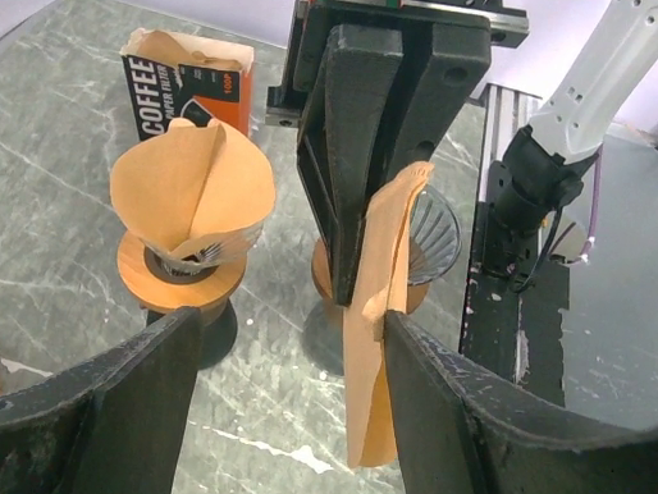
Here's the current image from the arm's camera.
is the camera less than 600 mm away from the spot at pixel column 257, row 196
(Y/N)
Y.
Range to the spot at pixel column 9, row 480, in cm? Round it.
It's about 6 cm away.
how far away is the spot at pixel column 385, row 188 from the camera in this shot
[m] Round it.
Approximately 0.19 m.
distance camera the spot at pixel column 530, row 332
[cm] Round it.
Somewhere near 57 cm.
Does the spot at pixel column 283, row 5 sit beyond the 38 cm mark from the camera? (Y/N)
Y.
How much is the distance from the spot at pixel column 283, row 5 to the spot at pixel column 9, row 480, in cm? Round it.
Straight line: 88 cm.
